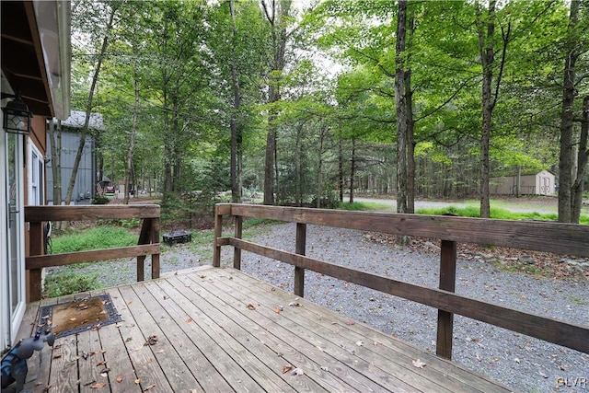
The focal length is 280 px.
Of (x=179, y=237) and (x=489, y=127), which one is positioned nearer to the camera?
(x=489, y=127)

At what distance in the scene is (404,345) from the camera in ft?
6.81

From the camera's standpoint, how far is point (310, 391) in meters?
1.61

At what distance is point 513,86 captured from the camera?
7461 mm

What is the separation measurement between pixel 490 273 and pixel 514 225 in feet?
17.3

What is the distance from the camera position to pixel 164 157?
11.5 m

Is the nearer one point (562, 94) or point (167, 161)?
point (562, 94)

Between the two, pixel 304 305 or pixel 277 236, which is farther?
pixel 277 236

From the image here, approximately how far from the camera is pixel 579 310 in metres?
4.11

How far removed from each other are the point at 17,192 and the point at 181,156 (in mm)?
9982

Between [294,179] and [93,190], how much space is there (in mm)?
11167

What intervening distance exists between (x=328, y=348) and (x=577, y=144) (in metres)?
9.23

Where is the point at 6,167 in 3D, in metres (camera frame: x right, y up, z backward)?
(-2.18, 0.22, -2.13)

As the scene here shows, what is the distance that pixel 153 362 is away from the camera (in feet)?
6.15

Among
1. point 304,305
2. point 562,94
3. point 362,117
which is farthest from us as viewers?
point 362,117

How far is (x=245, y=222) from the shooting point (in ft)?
38.5

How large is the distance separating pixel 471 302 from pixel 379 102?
874 cm

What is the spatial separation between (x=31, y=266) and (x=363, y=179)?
2487 cm

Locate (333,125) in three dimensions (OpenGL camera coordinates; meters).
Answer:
(1.50, 2.72, -10.81)

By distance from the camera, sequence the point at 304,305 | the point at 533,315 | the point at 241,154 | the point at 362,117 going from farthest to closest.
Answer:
the point at 241,154 → the point at 362,117 → the point at 304,305 → the point at 533,315

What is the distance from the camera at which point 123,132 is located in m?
11.3

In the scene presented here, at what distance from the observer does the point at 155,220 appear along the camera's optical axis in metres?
3.41

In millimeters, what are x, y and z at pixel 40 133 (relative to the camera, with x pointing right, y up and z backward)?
(-5169, 1276, -5734)
